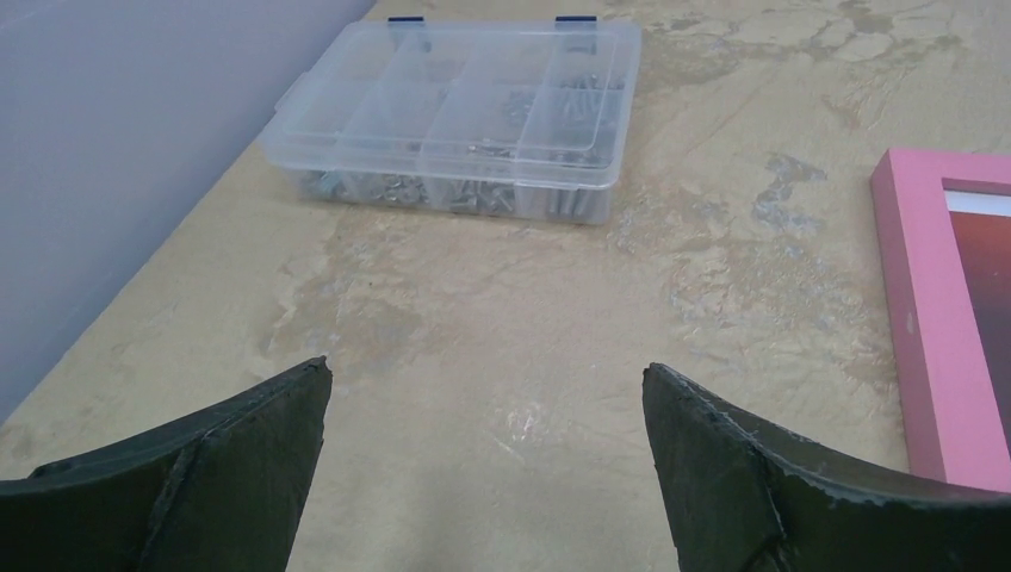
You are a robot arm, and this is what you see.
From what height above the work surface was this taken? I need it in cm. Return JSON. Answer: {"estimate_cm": 20.6}
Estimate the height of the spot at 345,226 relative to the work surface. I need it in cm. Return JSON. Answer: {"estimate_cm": 0.0}
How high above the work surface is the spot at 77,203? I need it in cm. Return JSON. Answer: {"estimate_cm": 4.3}
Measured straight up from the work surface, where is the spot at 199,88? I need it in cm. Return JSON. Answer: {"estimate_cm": 4.2}
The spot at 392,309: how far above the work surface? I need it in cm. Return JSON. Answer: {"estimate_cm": 0.0}
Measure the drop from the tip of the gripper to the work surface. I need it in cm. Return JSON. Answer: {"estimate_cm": 7.3}
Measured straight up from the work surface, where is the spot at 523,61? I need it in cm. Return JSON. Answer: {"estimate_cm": 4.3}
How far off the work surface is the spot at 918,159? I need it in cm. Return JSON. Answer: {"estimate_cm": 1.9}
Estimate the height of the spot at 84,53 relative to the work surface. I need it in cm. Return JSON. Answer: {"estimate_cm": 9.3}
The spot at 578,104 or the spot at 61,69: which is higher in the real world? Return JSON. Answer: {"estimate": "spot at 61,69"}
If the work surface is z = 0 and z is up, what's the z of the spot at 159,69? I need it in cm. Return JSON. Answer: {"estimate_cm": 6.6}
